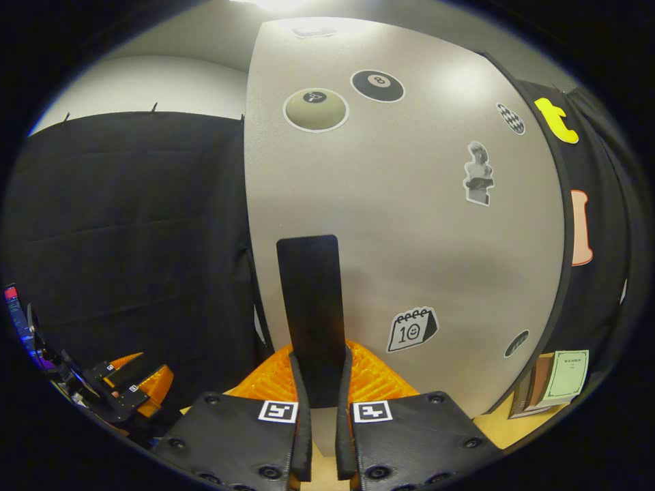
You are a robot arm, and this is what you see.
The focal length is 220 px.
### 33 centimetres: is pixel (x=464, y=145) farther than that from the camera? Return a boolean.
False

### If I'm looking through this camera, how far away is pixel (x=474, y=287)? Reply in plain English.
Close to 14.3 centimetres.

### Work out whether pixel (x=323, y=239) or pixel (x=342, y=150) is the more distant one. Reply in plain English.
Pixel (x=342, y=150), I'd say.

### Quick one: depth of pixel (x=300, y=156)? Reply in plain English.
Maybe 13.7 centimetres.

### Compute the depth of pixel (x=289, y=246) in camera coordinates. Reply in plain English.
I'd estimate 10.3 centimetres.

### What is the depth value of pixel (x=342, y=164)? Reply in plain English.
Somewhere near 13.8 centimetres.

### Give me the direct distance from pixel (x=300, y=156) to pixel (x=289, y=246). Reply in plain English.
Estimated: 7.8 centimetres.

